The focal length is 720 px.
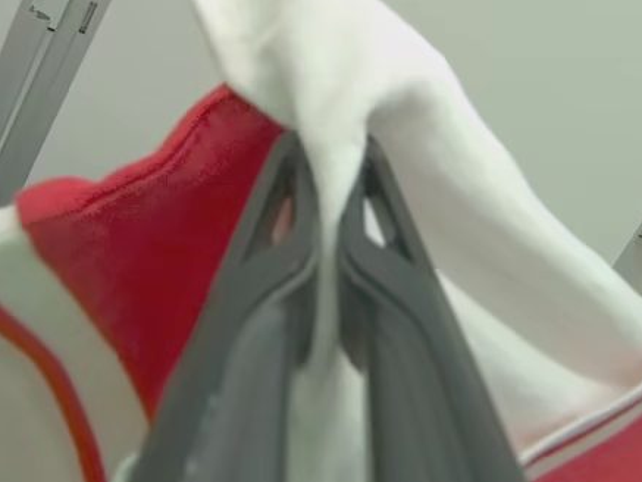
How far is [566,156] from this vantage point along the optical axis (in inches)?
42.32

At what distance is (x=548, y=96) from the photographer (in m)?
1.00

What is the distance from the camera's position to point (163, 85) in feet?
2.53

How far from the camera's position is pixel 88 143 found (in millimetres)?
776

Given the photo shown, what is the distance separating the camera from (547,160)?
3.480 feet

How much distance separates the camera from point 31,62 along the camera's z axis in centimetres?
70.5

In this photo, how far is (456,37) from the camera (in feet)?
2.88

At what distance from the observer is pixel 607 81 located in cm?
102.8

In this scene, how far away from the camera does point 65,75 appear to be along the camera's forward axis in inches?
28.57
